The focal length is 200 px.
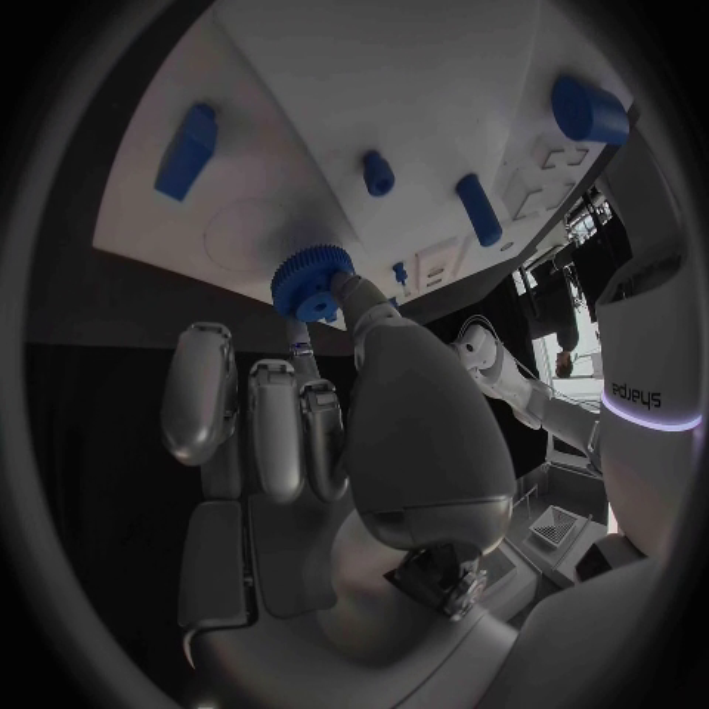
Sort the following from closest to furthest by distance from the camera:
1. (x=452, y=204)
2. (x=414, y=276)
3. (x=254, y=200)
(x=254, y=200)
(x=452, y=204)
(x=414, y=276)

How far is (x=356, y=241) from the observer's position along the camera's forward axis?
155 mm

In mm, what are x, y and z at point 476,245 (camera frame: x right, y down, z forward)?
(154, -106, 200)

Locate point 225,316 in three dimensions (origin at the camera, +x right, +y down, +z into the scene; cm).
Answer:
(-13.7, -3.3, 19.0)

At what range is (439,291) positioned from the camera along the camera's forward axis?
1.229 feet

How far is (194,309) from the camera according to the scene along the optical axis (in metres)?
0.154

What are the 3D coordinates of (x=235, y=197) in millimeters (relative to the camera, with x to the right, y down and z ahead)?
(-60, -66, 81)

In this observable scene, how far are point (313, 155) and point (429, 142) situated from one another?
5.5cm

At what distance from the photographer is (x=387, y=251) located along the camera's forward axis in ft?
0.602

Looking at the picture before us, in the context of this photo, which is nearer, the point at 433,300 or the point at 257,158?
the point at 257,158

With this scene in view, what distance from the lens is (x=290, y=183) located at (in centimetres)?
8.8

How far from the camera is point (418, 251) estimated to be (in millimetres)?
201

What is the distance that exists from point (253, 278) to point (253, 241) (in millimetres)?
40

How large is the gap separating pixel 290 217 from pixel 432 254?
0.513 feet

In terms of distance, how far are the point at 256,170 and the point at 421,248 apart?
6.91 inches

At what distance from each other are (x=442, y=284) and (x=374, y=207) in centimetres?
25.5

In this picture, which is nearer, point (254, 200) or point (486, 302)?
point (254, 200)

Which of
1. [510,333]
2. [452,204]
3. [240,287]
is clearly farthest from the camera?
[510,333]

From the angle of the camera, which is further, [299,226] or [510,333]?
[510,333]

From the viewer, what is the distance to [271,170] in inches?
3.02

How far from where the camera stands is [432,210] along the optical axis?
119mm

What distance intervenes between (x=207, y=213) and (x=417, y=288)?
29.2 cm

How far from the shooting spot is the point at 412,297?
35.8 centimetres
